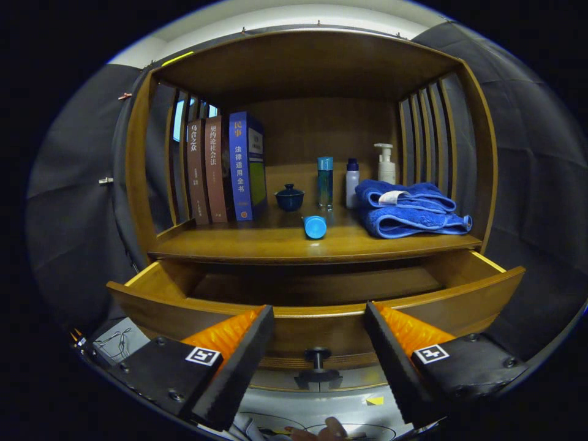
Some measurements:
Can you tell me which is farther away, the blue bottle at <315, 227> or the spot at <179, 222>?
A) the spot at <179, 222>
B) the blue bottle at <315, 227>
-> A)
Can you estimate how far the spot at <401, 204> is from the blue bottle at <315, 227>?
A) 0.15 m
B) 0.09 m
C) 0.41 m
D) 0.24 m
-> A)
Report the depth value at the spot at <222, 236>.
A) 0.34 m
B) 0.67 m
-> A)
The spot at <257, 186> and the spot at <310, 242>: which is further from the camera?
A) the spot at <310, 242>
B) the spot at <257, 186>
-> B)
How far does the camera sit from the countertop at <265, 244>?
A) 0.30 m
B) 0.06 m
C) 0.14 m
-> A)
